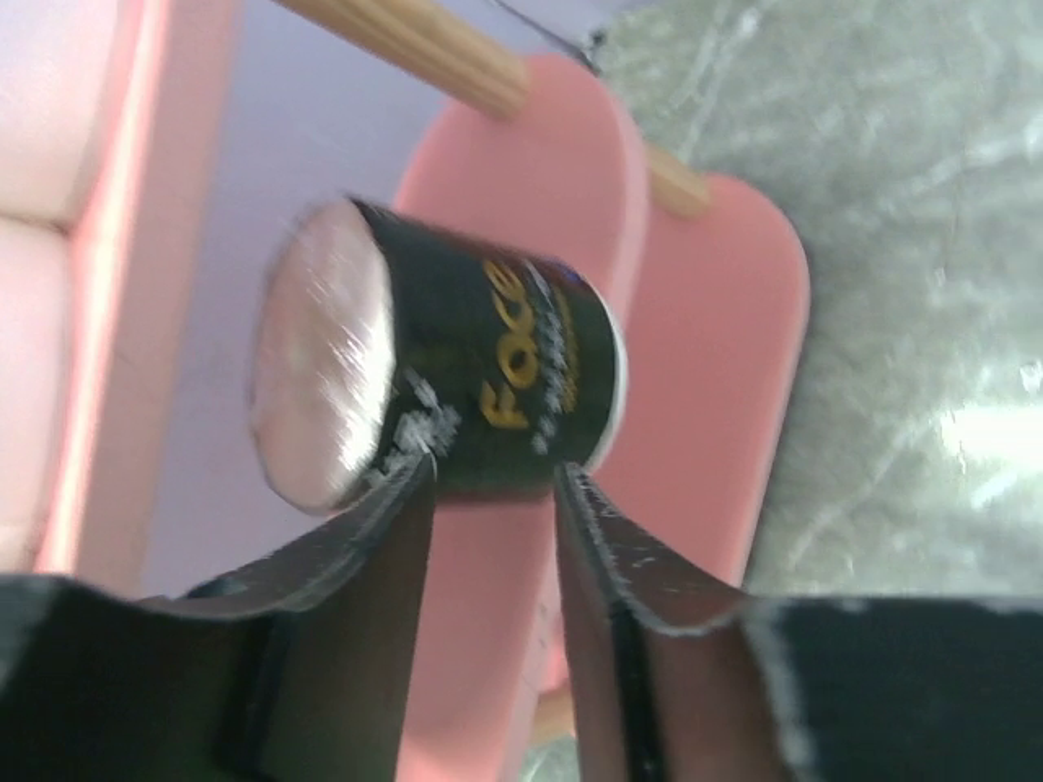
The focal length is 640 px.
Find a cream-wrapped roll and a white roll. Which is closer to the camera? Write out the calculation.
Cream-wrapped roll: pixel (35, 253), depth ≈ 17.3 cm
White roll: pixel (62, 48), depth ≈ 15.1 cm
Comparison: 15.1 < 17.3
Closer: white roll
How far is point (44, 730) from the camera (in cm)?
3.4
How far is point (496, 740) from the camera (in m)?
0.28
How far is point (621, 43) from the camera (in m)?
0.52
